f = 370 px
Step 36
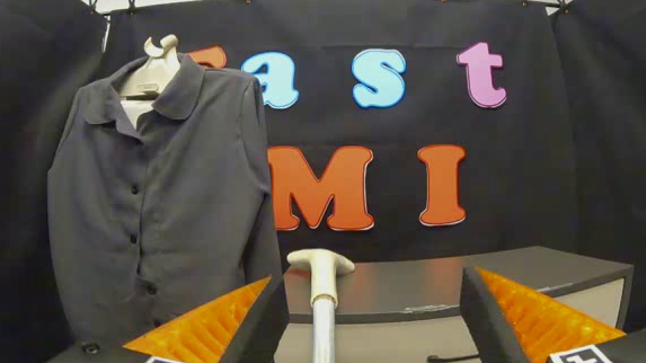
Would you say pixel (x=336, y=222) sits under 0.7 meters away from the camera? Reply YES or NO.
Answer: NO.
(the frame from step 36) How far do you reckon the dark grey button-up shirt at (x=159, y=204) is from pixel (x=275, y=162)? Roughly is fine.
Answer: About 0.7 meters.
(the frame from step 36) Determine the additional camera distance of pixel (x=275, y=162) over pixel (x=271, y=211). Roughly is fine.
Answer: About 0.7 meters.
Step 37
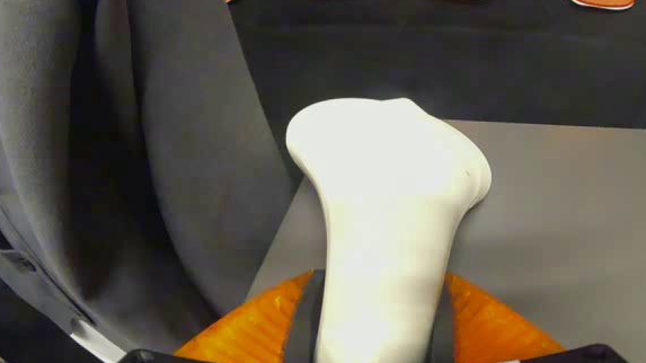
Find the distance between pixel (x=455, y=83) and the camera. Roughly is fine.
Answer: About 0.8 meters.
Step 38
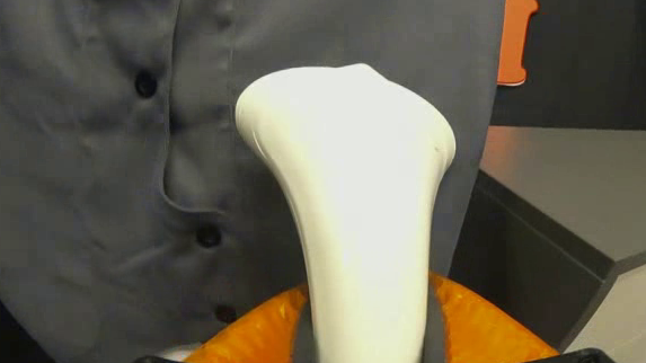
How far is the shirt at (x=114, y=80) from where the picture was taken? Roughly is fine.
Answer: About 0.2 meters.
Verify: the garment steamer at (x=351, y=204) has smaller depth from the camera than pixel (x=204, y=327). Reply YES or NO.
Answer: YES.
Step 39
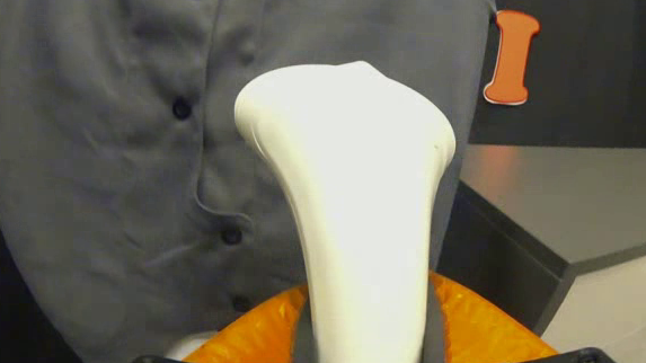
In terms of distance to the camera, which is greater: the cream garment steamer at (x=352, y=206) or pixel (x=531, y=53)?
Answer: Pixel (x=531, y=53).
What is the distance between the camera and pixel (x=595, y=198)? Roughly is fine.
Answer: About 0.3 meters.
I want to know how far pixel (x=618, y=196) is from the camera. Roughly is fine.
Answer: About 0.3 meters.
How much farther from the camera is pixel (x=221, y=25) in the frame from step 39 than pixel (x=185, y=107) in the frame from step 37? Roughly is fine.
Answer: 0.1 meters.
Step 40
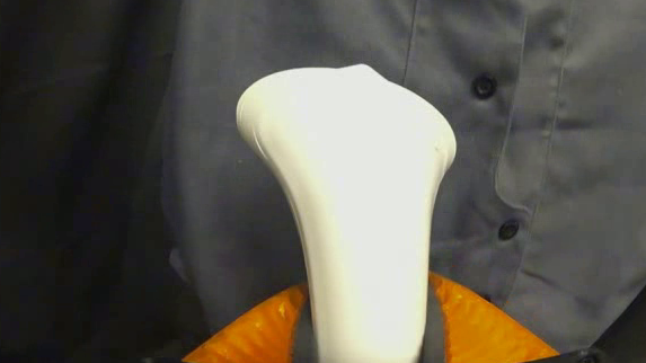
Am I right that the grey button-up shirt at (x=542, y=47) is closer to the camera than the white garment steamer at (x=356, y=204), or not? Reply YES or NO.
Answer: NO.
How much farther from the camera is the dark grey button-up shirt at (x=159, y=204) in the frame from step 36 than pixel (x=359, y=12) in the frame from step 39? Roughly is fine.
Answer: 0.4 meters.
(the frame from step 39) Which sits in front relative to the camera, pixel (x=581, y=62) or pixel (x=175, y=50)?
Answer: Pixel (x=175, y=50).
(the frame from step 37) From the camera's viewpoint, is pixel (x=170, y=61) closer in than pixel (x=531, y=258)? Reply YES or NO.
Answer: YES.
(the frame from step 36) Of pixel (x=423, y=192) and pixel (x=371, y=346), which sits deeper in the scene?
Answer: Pixel (x=423, y=192).
